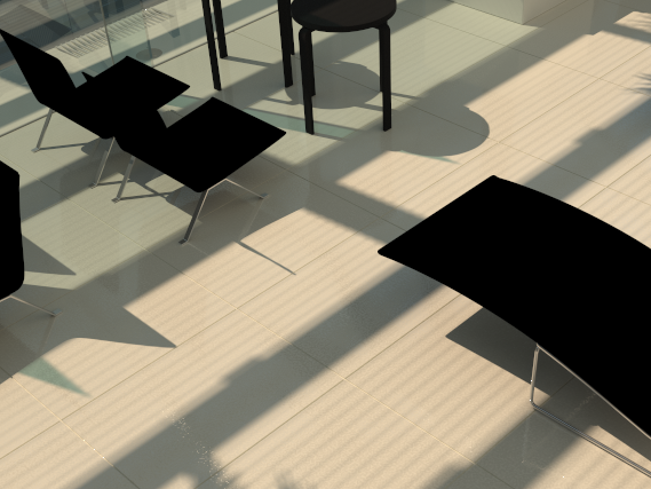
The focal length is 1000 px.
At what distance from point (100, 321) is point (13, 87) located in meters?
2.38

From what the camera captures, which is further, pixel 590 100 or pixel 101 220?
pixel 590 100

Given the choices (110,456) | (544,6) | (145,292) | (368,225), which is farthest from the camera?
(544,6)

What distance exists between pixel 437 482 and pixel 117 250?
8.33 ft

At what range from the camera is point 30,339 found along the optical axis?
5.28 meters

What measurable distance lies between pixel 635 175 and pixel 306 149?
210 centimetres

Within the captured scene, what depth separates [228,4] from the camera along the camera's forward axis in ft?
26.6

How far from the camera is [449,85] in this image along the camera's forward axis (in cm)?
730

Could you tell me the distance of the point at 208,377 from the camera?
4968 mm

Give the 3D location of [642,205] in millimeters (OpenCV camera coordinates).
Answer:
(1871, -221, 5964)

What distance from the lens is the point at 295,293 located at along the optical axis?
5471 millimetres

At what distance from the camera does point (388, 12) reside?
6.48 m

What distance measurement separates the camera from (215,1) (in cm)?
760

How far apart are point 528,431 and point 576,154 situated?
8.12 ft

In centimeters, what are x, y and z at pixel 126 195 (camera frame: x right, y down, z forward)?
(-126, -30, 637)

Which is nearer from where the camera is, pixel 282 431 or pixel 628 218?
pixel 282 431

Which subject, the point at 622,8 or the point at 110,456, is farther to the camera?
the point at 622,8

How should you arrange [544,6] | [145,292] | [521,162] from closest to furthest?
[145,292], [521,162], [544,6]

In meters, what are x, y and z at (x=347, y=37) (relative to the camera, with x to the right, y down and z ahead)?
(0.17, -1.60, 8.03)

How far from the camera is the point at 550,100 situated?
23.1 ft

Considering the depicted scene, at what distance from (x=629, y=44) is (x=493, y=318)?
3.37m

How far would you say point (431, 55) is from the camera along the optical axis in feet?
25.2

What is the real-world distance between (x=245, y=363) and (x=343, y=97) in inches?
110
